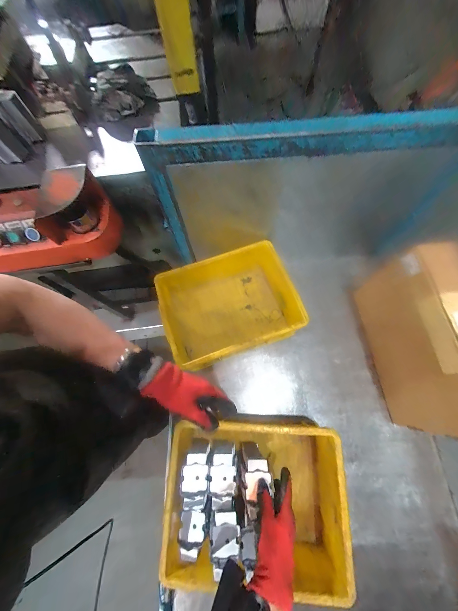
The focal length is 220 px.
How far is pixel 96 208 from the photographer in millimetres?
524

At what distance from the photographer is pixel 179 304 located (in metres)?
0.64

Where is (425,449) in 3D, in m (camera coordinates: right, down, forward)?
(0.476, 0.349, 0.540)

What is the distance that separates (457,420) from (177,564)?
570 mm

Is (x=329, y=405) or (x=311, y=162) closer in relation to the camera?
(x=311, y=162)

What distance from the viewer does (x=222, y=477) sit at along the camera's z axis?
0.45 metres

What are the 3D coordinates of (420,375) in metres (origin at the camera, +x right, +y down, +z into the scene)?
(0.409, 0.148, 0.475)

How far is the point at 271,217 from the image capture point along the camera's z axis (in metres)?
0.59

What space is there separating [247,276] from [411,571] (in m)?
0.77

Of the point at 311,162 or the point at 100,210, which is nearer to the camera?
the point at 311,162

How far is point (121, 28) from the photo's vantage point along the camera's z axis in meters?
0.63

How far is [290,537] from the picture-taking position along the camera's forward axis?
0.35m

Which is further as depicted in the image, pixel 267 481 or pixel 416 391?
pixel 416 391

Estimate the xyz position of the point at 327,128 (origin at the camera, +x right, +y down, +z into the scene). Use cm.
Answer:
(16.4, -29.5, 37.0)

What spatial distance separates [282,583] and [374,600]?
1.222 ft

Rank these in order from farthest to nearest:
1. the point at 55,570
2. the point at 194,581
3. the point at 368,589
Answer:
the point at 55,570, the point at 368,589, the point at 194,581

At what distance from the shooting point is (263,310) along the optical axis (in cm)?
70.2

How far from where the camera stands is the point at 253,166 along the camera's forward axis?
422 mm

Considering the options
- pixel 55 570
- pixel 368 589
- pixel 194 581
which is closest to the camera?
pixel 194 581

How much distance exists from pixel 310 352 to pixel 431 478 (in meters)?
0.38

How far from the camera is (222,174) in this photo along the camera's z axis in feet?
1.43

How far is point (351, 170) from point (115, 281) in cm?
113.7

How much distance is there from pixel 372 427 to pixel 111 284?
4.206 ft
